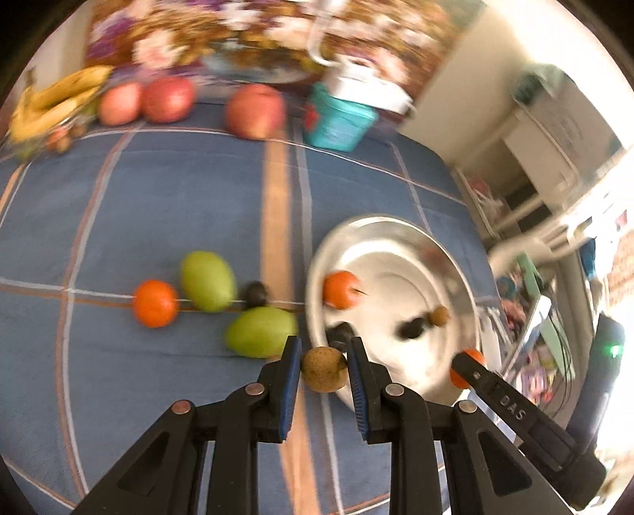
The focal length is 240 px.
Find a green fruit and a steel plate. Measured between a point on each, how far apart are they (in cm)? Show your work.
Green fruit: pixel (258, 333), depth ≈ 16.8 cm
Steel plate: pixel (406, 272), depth ≈ 29.3 cm
Gap across the image ≈ 15.9 cm
Depth gap = 29.3 - 16.8 = 12.5 cm
Total distance = sqrt(gap across the image^2 + depth gap^2) = sqrt(15.9^2 + 12.5^2) = 20.2 cm
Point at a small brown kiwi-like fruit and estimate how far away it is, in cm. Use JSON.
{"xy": [324, 365], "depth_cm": 11.1}
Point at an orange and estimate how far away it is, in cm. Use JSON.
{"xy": [155, 303], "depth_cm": 14.6}
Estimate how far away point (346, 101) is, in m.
0.260
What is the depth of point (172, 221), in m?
0.198
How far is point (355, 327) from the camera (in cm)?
23.6
